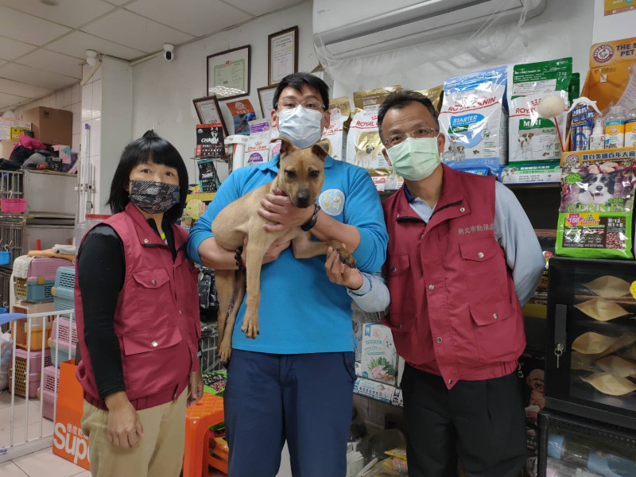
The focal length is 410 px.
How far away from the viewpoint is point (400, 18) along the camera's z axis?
242 cm

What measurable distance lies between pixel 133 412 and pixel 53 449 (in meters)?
2.23

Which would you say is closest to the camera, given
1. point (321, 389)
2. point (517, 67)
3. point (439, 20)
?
point (321, 389)

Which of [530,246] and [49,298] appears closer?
[530,246]

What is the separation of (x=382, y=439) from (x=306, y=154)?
1.82 m

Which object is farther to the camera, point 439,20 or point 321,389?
point 439,20

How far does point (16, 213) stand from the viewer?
512 centimetres

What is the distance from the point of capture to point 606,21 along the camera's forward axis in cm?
178

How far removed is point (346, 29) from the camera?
262 centimetres

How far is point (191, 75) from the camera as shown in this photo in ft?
14.3

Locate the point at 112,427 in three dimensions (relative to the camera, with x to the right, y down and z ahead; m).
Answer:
(-0.64, 0.59, 1.26)

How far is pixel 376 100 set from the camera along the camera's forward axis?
238 cm

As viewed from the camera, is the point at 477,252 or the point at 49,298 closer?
the point at 477,252

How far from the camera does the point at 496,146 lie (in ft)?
6.07

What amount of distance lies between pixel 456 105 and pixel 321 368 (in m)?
1.43

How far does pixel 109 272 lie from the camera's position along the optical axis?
1.30 m

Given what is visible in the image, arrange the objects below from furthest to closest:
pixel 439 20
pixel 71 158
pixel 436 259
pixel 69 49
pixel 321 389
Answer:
1. pixel 71 158
2. pixel 69 49
3. pixel 439 20
4. pixel 436 259
5. pixel 321 389

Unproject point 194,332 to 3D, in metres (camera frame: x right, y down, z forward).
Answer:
(-0.48, 0.36, 1.58)

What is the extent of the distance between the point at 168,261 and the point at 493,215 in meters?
1.18

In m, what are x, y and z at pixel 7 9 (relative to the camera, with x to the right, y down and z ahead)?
(-2.89, -2.14, 3.80)

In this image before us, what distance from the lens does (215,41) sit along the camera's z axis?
162 inches

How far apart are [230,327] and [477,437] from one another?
0.93 metres

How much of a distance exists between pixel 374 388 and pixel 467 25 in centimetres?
211
